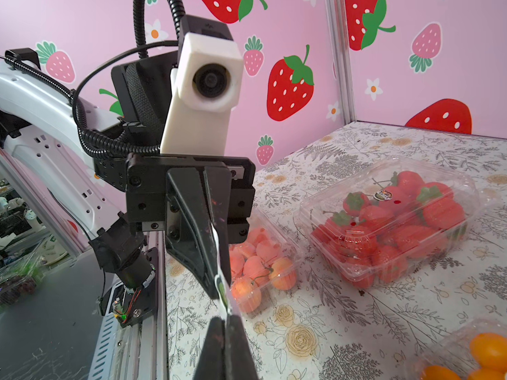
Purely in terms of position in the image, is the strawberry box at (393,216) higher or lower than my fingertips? higher
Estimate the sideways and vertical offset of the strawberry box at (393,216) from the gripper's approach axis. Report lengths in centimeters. right by 22.9 cm and down by 7.1 cm
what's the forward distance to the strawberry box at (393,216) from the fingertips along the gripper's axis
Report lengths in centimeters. 21.1 cm
